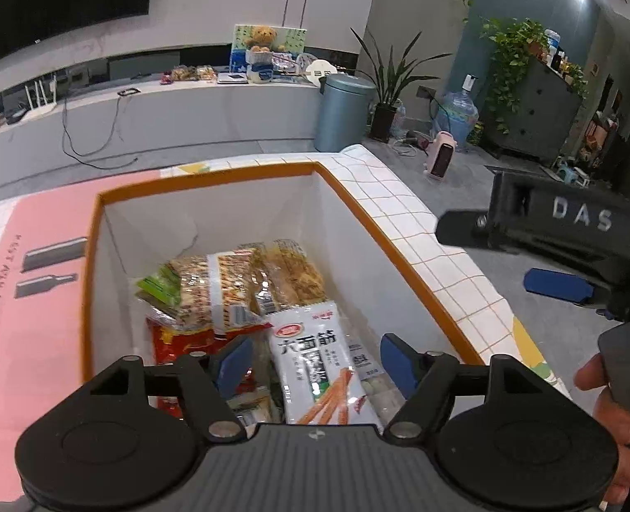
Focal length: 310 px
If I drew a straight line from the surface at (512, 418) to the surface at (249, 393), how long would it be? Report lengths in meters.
0.195m
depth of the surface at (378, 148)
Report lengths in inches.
64.8in
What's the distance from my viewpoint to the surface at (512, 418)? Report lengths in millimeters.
54mm
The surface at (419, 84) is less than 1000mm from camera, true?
No
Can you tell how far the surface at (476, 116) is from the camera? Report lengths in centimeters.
176.2cm
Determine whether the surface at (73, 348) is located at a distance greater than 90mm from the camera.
Yes
